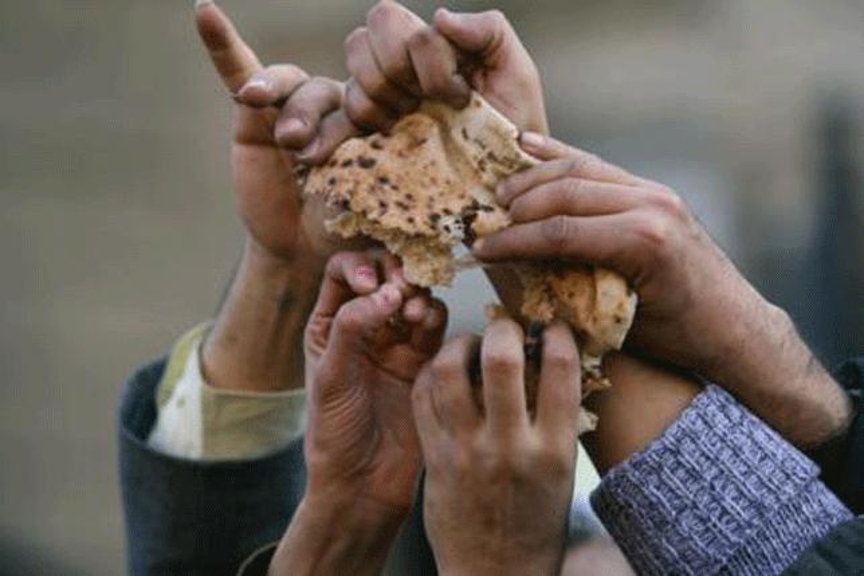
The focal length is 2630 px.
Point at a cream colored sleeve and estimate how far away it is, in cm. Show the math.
Location: (219, 412)
Edge pixels: (157, 395), (301, 434)
Apparent size = √((301 − 157)² + (434 − 395)²) = 149 px
Actual size ≈ 8.8 cm
Depth = focal length × actual size / apparent size = 2630 × 8.8 / 149 = 155.3 cm
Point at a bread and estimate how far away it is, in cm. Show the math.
Location: (458, 208)
Edge pixels: (353, 138), (627, 329)
Apparent size = √((627 − 353)² + (329 − 138)²) = 334 px
Actual size ≈ 15.9 cm
Depth = focal length × actual size / apparent size = 2630 × 15.9 / 334 = 125.2 cm
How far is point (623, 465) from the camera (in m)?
1.24
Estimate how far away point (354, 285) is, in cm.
127.1
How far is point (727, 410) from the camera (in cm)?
125.2
